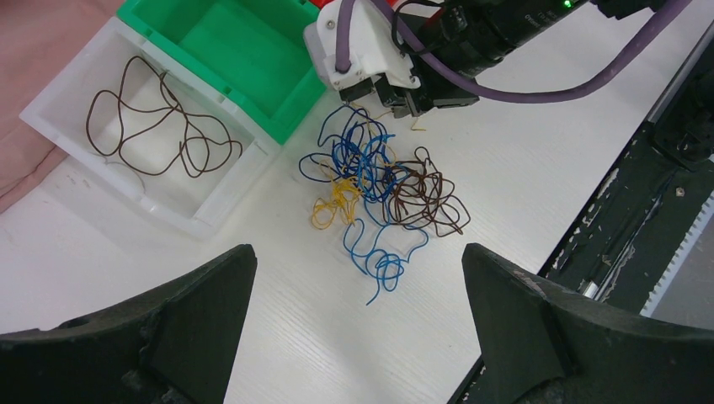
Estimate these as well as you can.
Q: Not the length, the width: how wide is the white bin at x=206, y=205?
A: It measures about 12.0 cm.
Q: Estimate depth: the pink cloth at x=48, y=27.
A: I'd estimate 37.7 cm.
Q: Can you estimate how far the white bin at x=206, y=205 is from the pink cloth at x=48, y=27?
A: It's about 26.0 cm.
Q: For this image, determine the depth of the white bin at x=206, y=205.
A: 34.8 cm.
